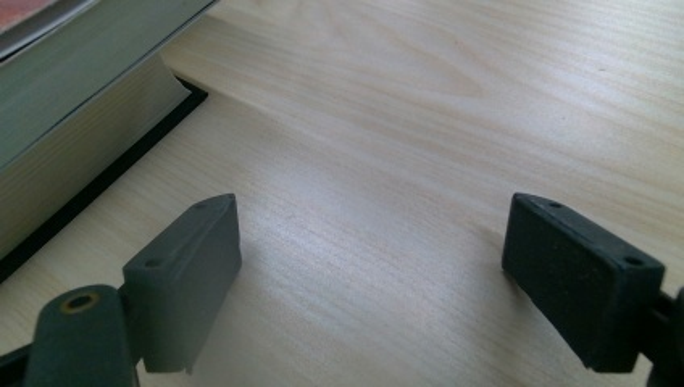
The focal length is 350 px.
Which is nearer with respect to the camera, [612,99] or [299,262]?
[299,262]

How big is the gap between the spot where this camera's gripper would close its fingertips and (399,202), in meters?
0.01

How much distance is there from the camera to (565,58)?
145mm

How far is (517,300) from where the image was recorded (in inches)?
3.84

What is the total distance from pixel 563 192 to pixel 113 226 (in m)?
0.14

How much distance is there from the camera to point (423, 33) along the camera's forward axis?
0.501 ft

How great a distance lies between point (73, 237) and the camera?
10.7 cm

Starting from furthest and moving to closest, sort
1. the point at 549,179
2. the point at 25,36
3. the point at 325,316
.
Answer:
1. the point at 549,179
2. the point at 325,316
3. the point at 25,36

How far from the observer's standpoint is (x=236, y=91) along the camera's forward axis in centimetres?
13.7

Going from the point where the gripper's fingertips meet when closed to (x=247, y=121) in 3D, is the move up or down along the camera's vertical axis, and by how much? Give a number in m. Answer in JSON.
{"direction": "up", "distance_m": 0.033}

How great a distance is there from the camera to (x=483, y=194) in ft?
0.37

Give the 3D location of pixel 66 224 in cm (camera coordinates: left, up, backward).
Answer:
(8.6, -1.0, -10.9)

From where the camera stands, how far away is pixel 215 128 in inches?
5.03

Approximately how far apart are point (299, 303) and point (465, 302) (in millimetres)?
46

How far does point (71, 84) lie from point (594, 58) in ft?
0.59

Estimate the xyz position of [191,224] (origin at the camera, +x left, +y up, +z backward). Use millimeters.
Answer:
(31, -7, -72)

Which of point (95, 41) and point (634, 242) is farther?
point (634, 242)

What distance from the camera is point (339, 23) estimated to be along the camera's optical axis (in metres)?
0.16

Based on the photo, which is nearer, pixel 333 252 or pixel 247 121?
pixel 333 252

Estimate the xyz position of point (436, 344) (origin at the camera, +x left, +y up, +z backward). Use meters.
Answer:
(-0.025, -0.040, -0.092)

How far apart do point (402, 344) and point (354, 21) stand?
0.13 metres

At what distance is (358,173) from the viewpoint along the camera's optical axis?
0.12 meters

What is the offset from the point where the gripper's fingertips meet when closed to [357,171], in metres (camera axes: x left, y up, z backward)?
(0.004, 0.014, -0.006)

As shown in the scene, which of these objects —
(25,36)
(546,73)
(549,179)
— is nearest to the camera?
(25,36)

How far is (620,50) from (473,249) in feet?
0.38

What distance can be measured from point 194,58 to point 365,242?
106 millimetres

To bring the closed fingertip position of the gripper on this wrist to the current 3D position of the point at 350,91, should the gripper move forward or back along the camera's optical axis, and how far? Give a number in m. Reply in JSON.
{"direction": "forward", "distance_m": 0.024}
